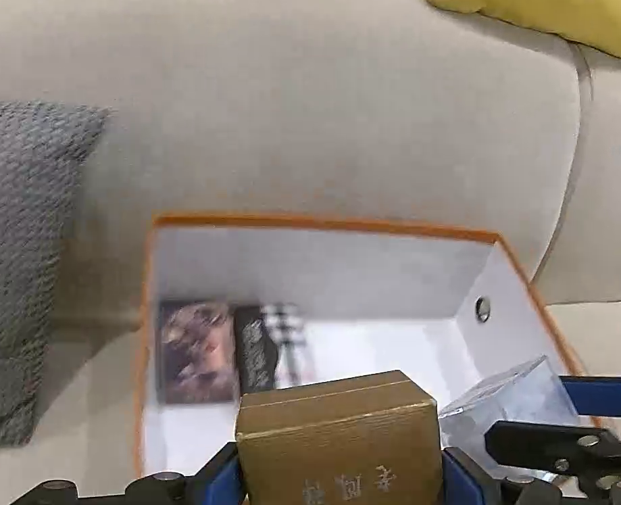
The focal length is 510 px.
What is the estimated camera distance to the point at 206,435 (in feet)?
1.06

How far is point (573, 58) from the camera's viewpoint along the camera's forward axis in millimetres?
429

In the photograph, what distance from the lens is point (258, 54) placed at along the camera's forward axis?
0.34m

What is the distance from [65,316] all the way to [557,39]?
1.690 ft

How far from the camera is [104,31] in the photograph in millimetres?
303

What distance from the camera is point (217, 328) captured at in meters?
0.38

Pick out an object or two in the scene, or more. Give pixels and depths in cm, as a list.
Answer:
- sofa (313, 108): 36.7 cm
- orange storage box (319, 228): 36.2 cm
- gold cardboard box (343, 476): 11.7 cm

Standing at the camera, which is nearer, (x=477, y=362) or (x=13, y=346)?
(x=13, y=346)

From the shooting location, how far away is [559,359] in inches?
12.17

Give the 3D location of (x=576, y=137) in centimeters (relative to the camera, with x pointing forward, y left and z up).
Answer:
(44.1, -26.2, 12.4)

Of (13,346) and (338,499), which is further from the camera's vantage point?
(13,346)

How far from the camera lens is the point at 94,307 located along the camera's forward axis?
14.71 inches

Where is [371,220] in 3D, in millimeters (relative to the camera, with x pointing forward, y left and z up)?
(373, -45, 25)

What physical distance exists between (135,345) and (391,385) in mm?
283

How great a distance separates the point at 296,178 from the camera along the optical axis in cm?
38.3

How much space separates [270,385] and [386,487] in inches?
9.49

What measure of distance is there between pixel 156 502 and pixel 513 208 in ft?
1.45

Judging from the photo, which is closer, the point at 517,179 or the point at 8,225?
the point at 8,225
